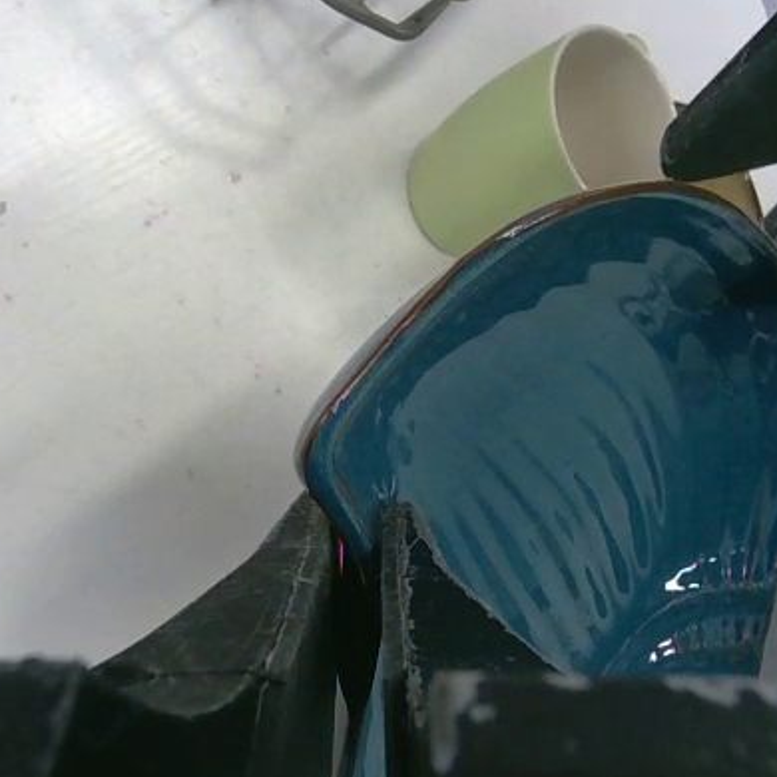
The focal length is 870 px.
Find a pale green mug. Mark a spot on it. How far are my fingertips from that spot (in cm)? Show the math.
Where the fingertips would meet: pixel (364, 517), depth: about 14.9 cm
Pale green mug: pixel (554, 134), depth: about 31.9 cm
Ahead = object depth - fingertip depth = 31.9 - 14.9 = 17.0 cm
Right of the fingertips: about 6.5 cm
Down from the fingertips: about -12.2 cm
Straight-line distance = sqrt(ahead^2 + right^2 + down^2) = sqrt(17.0^2 + 6.5^2 + (-12.2)^2) = 21.9 cm
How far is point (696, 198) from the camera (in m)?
0.153
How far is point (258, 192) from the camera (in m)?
0.357
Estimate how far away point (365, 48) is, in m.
0.399
